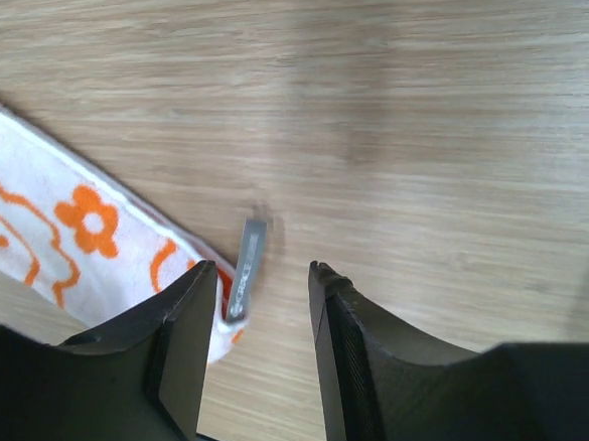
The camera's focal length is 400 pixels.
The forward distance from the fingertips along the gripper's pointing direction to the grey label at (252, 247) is 5.1 cm.
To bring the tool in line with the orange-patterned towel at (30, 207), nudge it left.
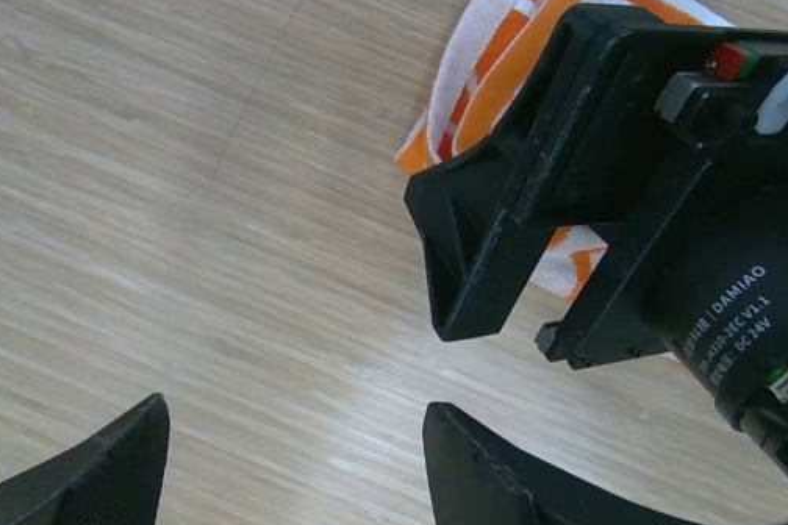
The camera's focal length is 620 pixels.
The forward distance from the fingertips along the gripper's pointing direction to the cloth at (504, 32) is 18.5 cm.
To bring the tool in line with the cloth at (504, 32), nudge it right.
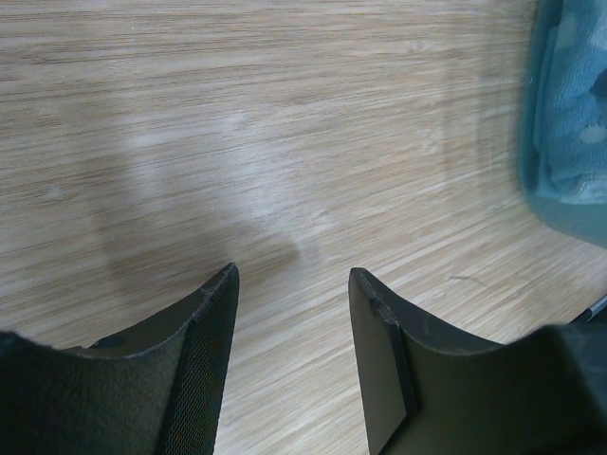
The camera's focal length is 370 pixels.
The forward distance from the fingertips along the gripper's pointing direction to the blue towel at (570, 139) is 10.1 cm.
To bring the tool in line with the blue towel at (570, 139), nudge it right.
